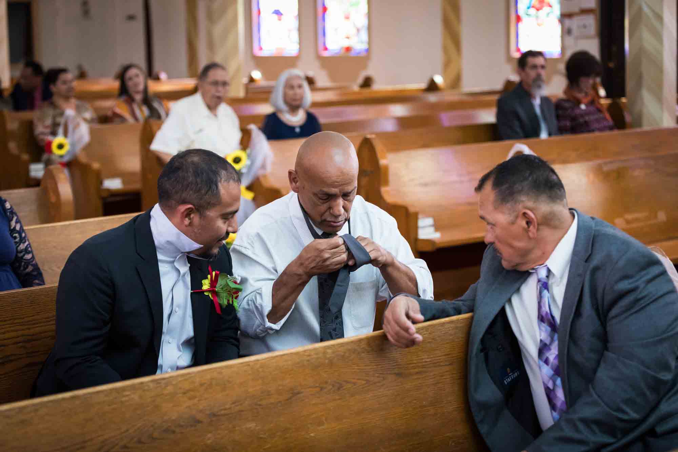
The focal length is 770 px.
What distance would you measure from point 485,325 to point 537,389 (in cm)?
23

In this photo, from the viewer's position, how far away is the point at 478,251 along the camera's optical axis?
4.66 m

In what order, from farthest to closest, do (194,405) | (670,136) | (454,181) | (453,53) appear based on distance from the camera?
(453,53) → (670,136) → (454,181) → (194,405)

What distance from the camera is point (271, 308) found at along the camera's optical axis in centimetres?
239

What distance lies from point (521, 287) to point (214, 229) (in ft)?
2.91

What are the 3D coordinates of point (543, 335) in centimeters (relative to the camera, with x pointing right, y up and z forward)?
(55, -29, 208)

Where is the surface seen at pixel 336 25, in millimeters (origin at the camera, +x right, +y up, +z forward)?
(-58, 4551, 17531)

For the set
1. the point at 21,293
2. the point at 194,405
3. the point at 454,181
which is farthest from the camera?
the point at 454,181

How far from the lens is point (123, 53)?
19.0 meters

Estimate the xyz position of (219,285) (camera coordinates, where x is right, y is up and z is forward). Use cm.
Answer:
(-36, -18, 233)

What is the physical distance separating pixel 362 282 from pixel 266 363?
2.62 feet

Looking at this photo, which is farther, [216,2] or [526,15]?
[526,15]

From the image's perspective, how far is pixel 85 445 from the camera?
1648mm

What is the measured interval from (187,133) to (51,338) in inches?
119

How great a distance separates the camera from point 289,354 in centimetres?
187

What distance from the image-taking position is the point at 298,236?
2.54 metres

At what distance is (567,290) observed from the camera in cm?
201

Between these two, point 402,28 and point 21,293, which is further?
point 402,28

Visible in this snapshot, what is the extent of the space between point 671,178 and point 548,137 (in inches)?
36.5

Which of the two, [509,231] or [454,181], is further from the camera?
[454,181]

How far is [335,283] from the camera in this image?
2.42m

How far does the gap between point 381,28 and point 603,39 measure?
7.37 m

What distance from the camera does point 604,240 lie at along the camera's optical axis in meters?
2.02
